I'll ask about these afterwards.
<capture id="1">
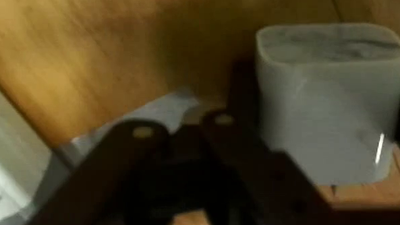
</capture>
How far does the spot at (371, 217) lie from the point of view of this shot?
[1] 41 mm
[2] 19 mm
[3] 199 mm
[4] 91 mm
4
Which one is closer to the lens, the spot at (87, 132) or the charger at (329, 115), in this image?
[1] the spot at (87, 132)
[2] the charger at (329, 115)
2
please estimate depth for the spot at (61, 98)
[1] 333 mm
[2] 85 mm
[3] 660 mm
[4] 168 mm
4
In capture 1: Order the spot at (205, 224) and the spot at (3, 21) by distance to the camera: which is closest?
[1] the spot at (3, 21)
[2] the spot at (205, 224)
1
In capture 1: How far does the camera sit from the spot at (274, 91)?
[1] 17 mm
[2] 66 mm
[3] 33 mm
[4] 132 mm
4
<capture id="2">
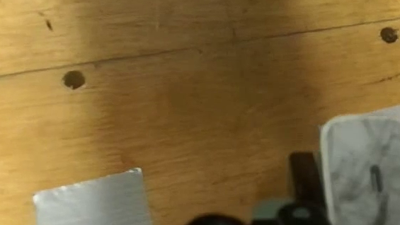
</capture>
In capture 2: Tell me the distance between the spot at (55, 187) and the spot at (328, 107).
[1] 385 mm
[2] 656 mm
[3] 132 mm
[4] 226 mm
3
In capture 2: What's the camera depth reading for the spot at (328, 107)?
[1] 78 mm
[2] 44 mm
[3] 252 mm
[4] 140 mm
3
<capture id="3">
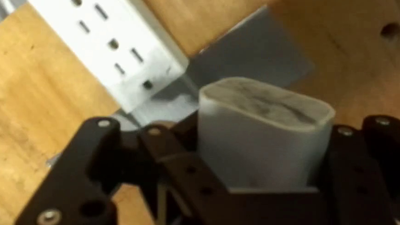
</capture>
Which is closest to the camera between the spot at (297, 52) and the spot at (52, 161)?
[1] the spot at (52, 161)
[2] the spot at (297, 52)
2
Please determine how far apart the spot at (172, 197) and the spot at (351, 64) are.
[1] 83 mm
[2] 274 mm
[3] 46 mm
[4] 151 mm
4
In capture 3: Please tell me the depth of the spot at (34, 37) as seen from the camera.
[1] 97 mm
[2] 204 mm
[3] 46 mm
2
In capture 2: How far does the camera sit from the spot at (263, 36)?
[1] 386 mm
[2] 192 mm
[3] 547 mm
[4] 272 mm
4
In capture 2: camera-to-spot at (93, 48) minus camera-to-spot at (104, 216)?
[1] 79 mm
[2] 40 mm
2
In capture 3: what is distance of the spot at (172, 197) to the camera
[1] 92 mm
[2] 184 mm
1
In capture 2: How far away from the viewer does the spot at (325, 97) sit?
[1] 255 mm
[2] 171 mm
1
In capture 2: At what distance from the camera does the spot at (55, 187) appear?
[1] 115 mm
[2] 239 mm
2
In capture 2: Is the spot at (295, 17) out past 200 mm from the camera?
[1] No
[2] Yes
2
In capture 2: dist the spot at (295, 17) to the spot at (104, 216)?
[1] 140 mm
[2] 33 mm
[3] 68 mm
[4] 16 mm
1
